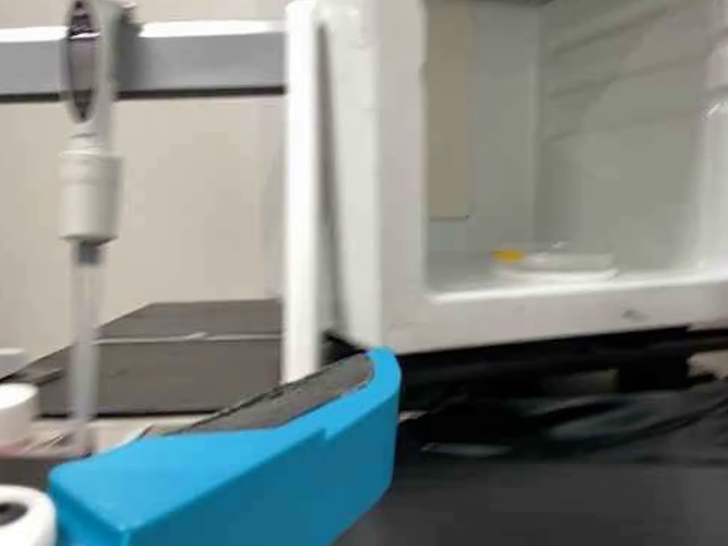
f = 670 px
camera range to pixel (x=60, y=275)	47.6 in.
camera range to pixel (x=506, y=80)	29.0 in.
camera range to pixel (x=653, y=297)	19.3 in.
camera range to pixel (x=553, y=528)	12.2 in.
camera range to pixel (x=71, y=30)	17.6 in.
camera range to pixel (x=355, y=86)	16.8 in.
